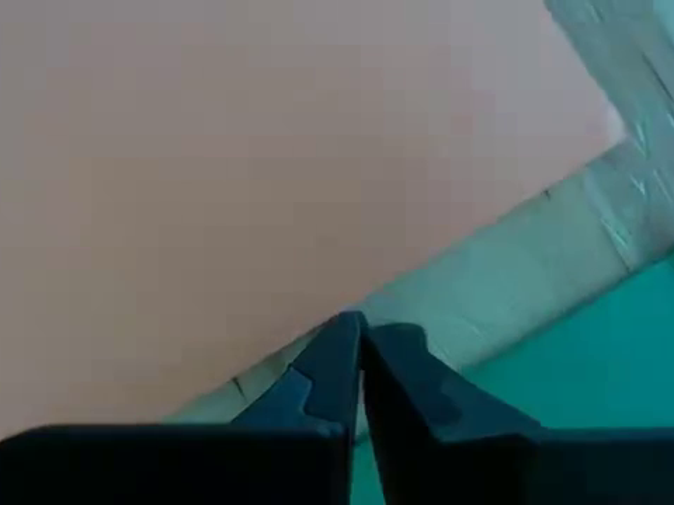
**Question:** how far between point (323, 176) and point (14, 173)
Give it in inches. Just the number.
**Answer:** 3.1

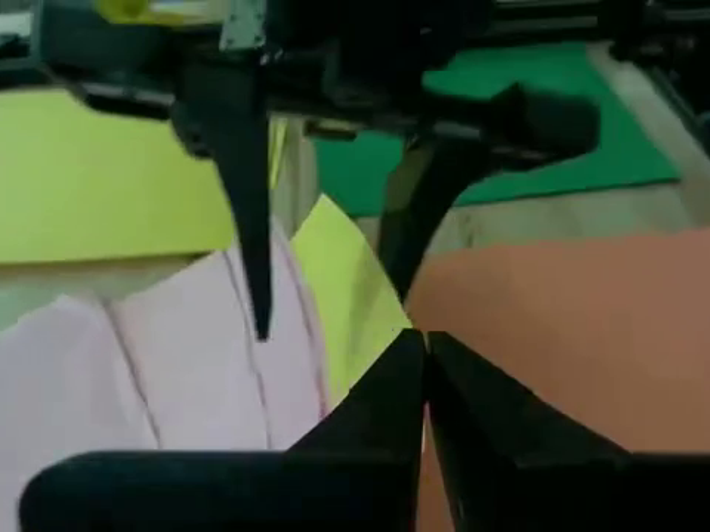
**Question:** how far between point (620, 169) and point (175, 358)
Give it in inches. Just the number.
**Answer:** 15.3

